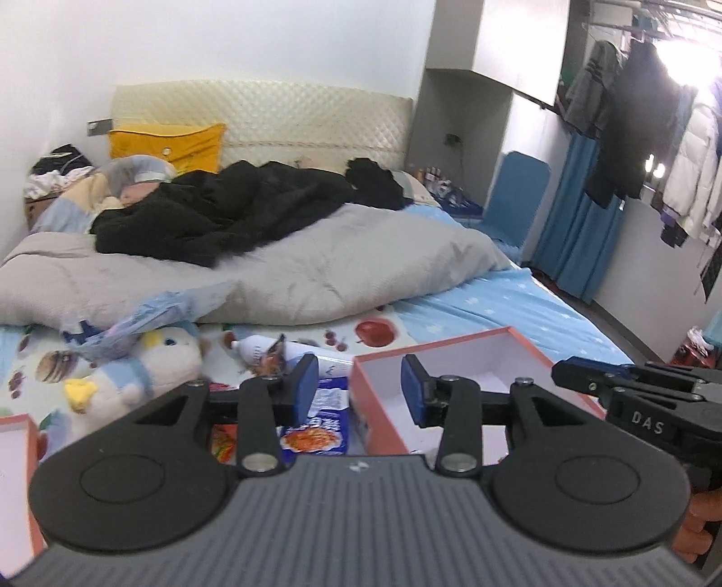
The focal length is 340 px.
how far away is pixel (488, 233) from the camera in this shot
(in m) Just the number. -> 1.882
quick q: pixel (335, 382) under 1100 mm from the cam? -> Yes
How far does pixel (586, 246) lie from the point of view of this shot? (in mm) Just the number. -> 2046
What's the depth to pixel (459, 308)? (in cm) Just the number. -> 83.6
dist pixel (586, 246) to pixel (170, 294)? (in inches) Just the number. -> 98.7
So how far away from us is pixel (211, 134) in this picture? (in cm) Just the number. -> 149.6
